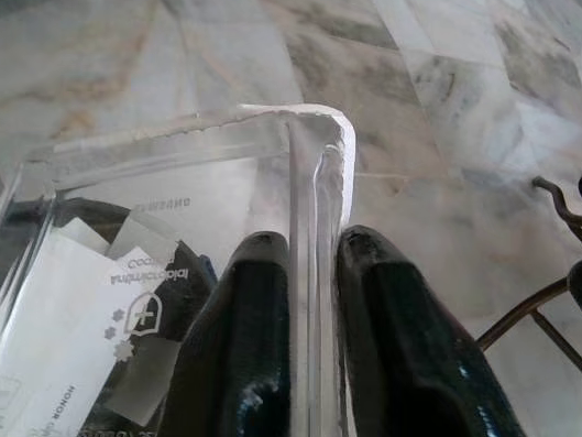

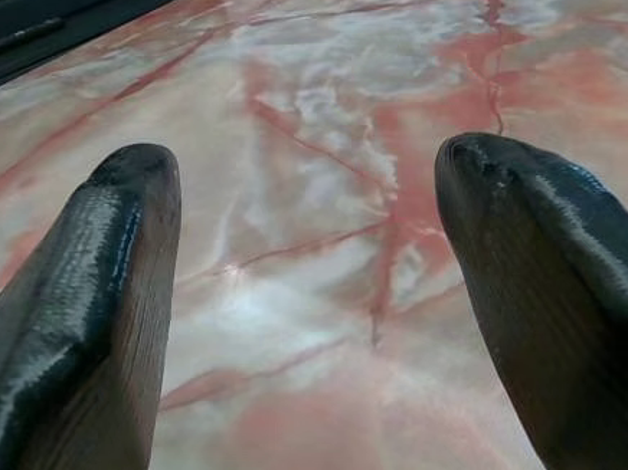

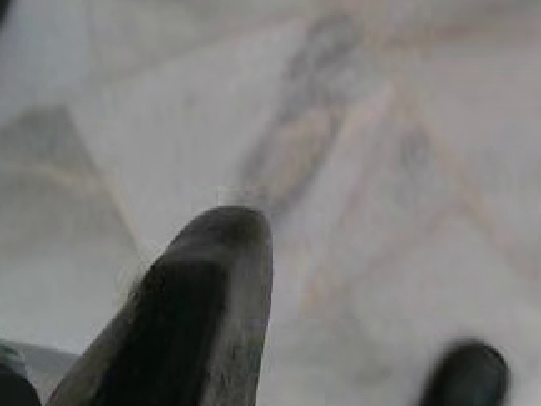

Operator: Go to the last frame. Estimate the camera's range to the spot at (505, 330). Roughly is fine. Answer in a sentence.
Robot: The distance from the camera to the spot at (505, 330) is 0.61 m.
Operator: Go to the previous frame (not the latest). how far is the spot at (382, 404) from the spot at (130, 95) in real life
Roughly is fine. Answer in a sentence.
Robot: The spot at (130, 95) and the spot at (382, 404) sit about 0.30 m from each other.
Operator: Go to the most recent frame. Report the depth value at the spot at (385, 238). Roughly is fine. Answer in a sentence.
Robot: The camera depth at the spot at (385, 238) is 0.65 m.
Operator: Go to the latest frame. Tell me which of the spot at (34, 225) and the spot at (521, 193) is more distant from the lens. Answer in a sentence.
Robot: Of the spot at (34, 225) and the spot at (521, 193), the one sitting further away is the spot at (34, 225).
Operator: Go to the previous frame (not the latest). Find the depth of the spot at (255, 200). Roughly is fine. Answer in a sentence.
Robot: The spot at (255, 200) sits 0.26 m from the camera.
